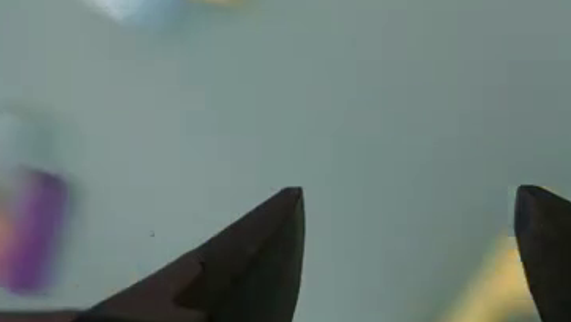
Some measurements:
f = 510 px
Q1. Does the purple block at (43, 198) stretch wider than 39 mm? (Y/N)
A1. N

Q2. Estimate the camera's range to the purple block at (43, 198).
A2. In this image, the depth of the purple block at (43, 198) is roughly 304 mm.

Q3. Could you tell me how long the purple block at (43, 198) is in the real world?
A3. Along its longest axis, the purple block at (43, 198) measures 78 mm.

